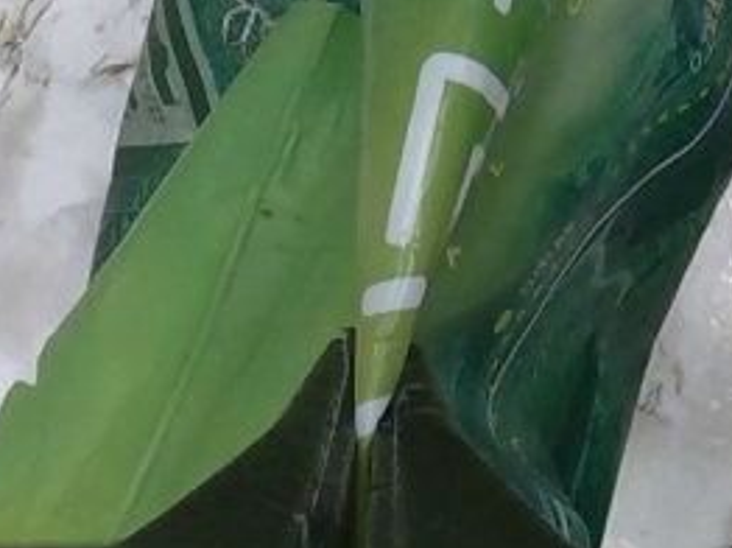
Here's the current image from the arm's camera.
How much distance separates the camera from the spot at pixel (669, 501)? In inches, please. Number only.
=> 11.7
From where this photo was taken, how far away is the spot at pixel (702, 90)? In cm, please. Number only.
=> 19.6
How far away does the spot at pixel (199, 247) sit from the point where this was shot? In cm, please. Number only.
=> 16.2
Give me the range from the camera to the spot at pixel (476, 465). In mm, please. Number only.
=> 102
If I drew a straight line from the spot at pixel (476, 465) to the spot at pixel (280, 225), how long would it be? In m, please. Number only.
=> 0.064
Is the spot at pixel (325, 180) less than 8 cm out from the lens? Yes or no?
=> No.
